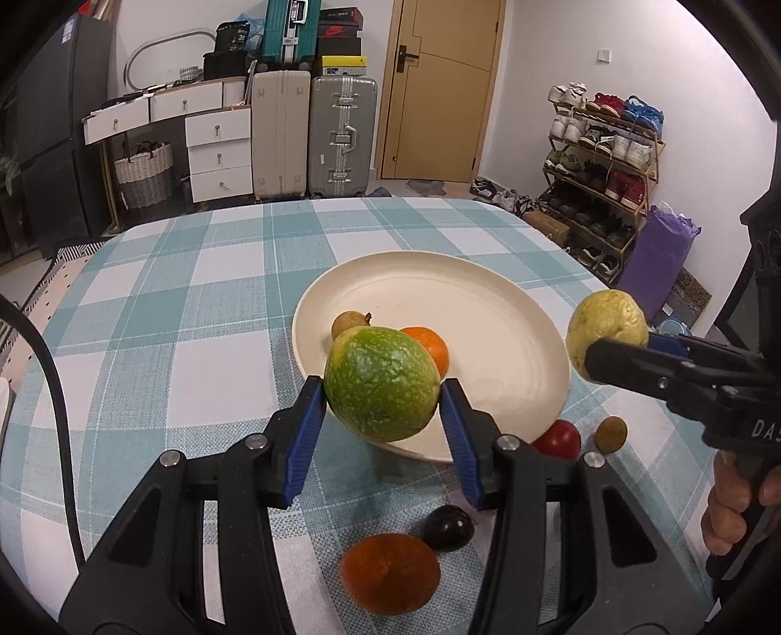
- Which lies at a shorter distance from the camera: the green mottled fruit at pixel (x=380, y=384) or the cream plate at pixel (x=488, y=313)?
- the green mottled fruit
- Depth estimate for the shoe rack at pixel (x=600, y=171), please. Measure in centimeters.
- about 134.9 cm
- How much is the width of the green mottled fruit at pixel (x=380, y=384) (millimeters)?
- about 45 mm
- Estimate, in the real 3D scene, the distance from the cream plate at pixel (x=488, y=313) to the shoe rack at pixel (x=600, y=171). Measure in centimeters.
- about 186.5 cm
